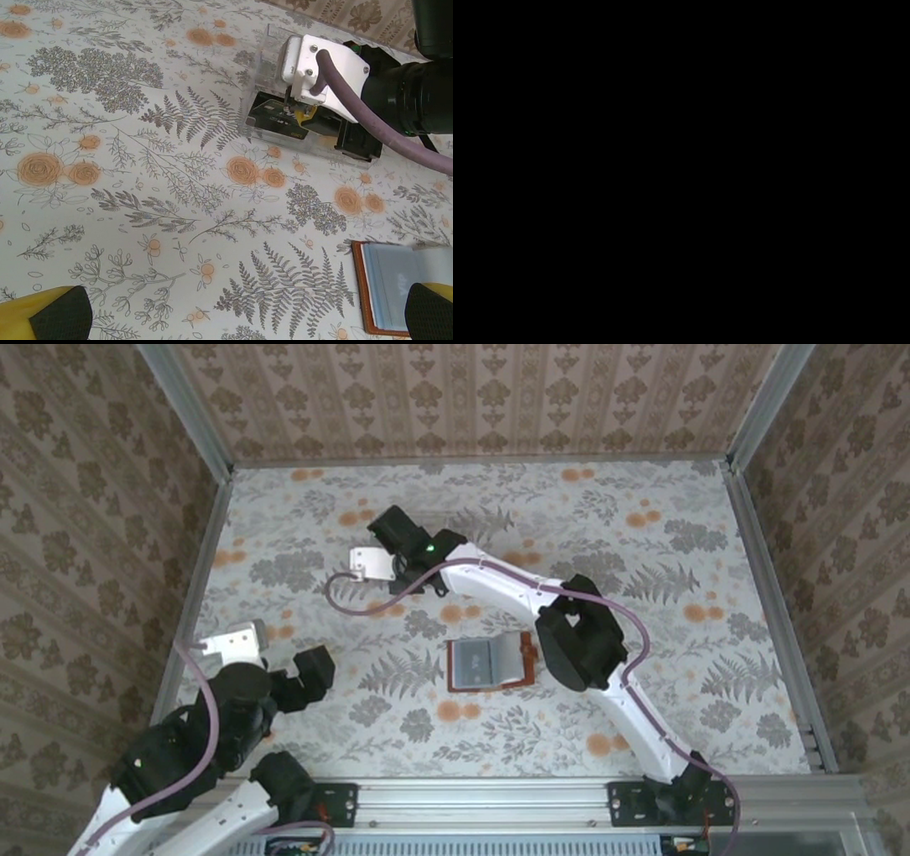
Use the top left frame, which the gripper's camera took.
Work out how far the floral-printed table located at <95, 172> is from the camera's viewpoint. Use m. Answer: roughly 0.346 m
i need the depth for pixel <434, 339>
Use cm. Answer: roughly 7.8 cm
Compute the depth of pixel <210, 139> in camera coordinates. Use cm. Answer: roughly 41.0 cm
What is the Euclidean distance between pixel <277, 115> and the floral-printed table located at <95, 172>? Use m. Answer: roughly 0.227 m
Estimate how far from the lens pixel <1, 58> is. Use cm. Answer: roughly 38.7 cm
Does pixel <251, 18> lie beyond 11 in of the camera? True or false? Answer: true
